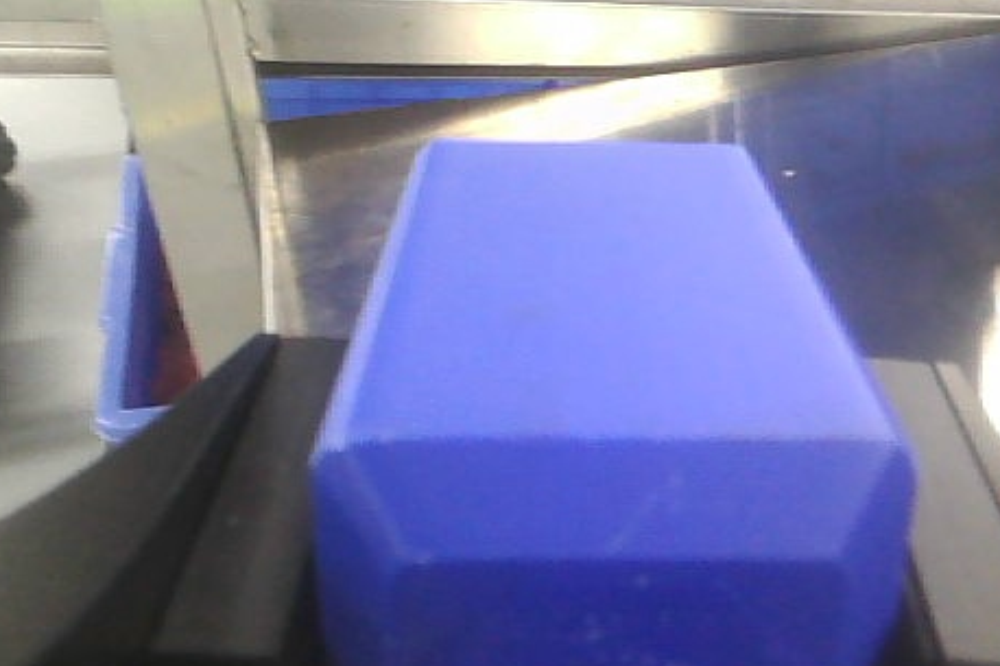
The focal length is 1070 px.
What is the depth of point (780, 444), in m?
0.075
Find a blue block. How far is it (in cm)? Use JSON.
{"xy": [616, 481], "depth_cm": 7.4}
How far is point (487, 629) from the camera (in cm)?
7.6
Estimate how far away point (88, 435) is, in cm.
116.7
